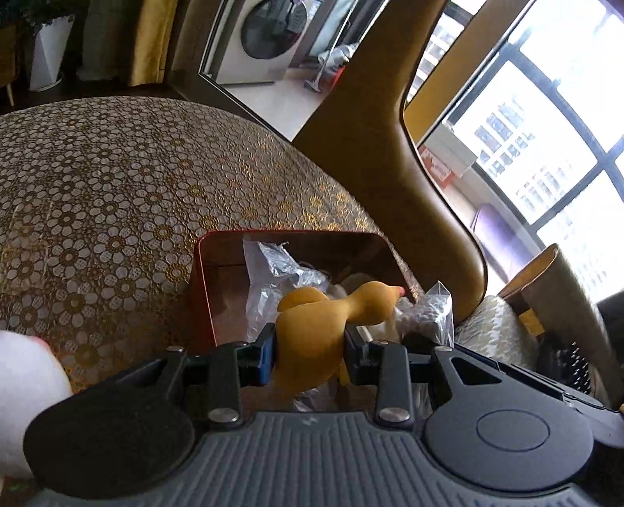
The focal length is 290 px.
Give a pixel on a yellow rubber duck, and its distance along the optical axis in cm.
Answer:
(312, 332), 12.0 cm

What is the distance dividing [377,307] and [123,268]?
0.673ft

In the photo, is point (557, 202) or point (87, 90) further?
point (557, 202)

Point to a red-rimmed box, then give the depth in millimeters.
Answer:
(201, 273), 177 millimeters

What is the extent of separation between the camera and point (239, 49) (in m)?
1.272

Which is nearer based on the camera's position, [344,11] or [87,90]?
[87,90]

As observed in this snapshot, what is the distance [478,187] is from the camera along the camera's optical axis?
6.312ft

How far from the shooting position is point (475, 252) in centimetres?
59.3

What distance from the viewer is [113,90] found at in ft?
3.308

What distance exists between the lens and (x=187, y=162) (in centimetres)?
30.9

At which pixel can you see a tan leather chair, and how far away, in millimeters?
(390,137), 581 millimeters

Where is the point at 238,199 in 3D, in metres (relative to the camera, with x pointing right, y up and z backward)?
(-0.078, 0.066, -0.311)

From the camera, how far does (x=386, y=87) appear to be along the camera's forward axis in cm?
53.6

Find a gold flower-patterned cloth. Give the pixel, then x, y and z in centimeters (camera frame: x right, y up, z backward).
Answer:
(117, 195), at (-19.4, 6.4, -24.4)

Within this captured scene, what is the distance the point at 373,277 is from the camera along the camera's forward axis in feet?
0.943

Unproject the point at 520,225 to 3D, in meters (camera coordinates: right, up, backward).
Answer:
(1.697, 0.269, -1.878)

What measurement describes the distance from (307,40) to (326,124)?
1.594 meters

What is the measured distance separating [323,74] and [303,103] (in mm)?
482

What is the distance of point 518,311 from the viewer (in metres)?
0.552

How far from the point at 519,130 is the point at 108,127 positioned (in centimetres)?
236.4

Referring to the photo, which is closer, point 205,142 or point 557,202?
point 205,142
